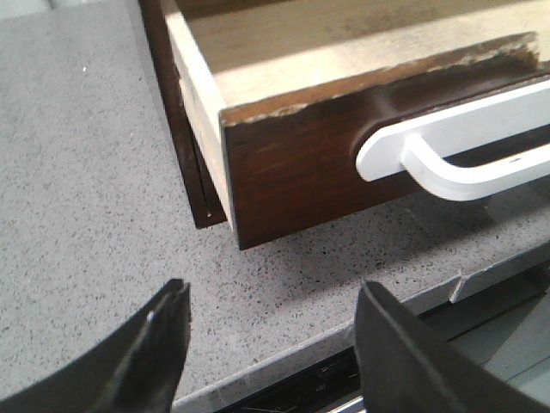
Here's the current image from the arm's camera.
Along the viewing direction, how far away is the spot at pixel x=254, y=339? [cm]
29.0 centimeters
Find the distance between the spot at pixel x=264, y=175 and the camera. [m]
0.174 meters
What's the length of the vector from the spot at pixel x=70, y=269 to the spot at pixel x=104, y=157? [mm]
129 millimeters
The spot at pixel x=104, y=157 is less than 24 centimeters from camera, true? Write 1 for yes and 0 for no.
0
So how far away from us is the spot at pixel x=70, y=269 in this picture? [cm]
33.1 centimeters
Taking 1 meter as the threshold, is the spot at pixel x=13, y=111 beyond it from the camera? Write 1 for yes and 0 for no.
0
